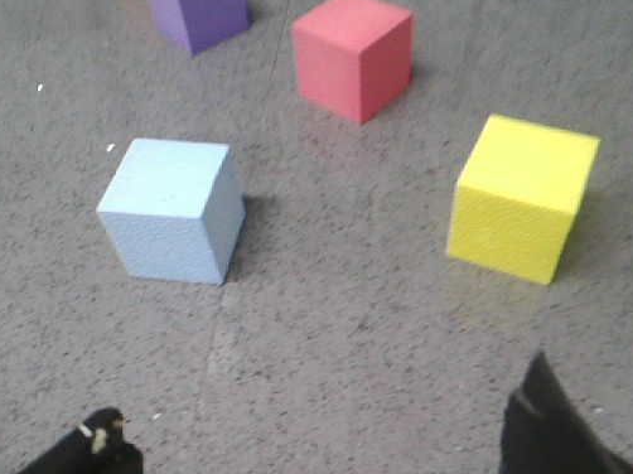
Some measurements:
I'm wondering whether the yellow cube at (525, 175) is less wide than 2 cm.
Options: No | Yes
No
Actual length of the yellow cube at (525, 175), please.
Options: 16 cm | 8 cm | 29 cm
8 cm
